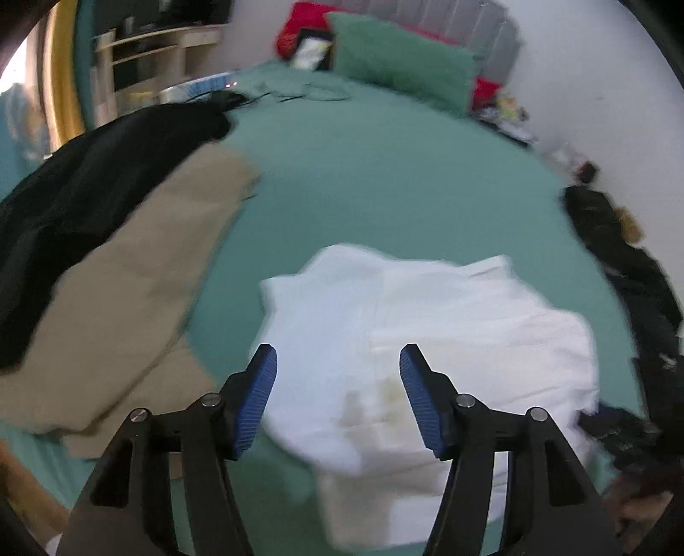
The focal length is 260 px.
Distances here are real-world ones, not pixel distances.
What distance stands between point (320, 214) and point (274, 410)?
0.636ft

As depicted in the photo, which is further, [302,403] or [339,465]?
[302,403]

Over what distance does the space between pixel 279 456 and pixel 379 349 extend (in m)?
0.10

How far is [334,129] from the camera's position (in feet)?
1.40

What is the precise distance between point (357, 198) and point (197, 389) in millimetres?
256

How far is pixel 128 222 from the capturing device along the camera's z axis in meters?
0.13

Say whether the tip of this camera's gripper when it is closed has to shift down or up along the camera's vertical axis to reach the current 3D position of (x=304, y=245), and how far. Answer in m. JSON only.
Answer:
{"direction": "up", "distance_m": 0.065}

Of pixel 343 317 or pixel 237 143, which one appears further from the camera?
pixel 237 143

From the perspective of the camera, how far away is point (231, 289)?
189 millimetres

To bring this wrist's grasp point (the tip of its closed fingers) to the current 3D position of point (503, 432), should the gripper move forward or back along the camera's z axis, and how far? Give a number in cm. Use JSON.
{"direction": "back", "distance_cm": 7.1}

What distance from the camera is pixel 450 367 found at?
0.17m

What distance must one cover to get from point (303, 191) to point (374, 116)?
0.40 meters

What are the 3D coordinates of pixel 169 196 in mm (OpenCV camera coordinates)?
(-123, -60, 157)

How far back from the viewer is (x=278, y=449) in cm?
13.0

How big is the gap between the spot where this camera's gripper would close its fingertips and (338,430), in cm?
5.5

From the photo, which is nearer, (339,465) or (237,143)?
(339,465)

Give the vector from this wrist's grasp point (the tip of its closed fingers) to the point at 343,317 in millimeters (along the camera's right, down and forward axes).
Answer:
(3, -8, 57)

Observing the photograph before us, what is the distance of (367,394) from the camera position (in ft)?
0.50

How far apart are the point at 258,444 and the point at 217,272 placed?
5.22 inches

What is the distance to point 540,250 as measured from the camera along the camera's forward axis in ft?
1.15

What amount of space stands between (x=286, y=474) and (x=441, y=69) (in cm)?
121.9

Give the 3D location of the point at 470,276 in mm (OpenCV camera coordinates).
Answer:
(128, -3, 234)

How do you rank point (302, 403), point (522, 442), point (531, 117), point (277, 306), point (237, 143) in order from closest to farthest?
point (522, 442), point (302, 403), point (277, 306), point (237, 143), point (531, 117)

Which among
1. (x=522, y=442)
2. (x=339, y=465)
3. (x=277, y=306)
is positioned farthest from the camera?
(x=277, y=306)

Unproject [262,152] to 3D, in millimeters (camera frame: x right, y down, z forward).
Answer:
(-107, -178, 327)

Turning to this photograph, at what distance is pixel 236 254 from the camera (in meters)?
0.21

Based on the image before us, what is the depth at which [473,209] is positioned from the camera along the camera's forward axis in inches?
14.26
